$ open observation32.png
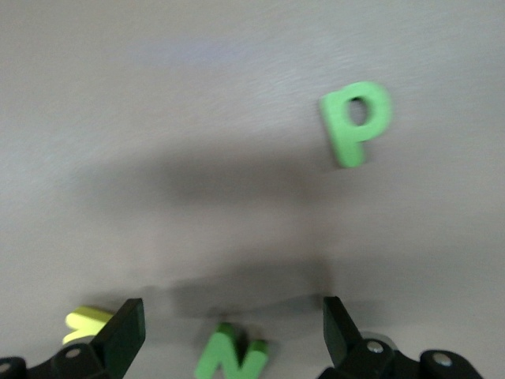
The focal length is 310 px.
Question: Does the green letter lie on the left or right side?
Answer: Right

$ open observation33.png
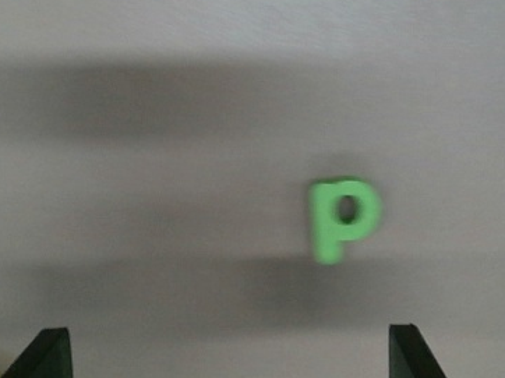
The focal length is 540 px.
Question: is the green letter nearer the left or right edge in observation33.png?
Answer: Right

